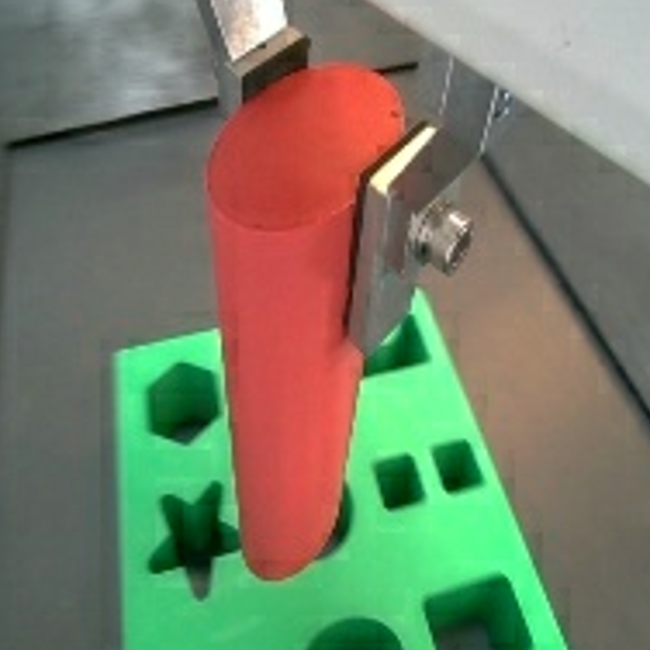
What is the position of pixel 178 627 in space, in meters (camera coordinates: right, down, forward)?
(-0.079, 0.122, 0.278)

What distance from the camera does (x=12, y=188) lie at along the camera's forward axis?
1.761 feet

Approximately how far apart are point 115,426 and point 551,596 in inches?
12.49

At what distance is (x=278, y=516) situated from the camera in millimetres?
187

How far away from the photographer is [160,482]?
322 mm

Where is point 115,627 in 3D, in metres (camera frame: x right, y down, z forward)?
(-0.131, 0.142, 0.321)

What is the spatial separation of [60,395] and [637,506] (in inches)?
17.01

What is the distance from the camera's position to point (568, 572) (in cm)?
36.3

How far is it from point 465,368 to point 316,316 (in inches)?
13.28

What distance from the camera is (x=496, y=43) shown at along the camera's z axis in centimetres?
7.9

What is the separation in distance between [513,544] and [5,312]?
421 mm

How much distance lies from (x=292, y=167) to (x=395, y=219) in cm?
2.6

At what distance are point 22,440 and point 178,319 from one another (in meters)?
0.142

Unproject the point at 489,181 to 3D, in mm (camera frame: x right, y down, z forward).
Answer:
(168, -110, 580)

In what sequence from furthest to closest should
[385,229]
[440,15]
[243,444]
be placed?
1. [243,444]
2. [385,229]
3. [440,15]

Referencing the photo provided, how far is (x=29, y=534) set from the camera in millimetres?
348

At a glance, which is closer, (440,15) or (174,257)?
(440,15)

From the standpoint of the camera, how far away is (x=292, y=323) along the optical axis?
5.22 inches

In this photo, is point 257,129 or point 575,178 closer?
point 257,129

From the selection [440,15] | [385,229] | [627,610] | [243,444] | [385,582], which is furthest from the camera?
[627,610]

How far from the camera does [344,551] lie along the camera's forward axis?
0.307 meters

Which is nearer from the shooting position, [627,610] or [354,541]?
[354,541]

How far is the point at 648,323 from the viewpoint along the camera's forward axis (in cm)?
44.7
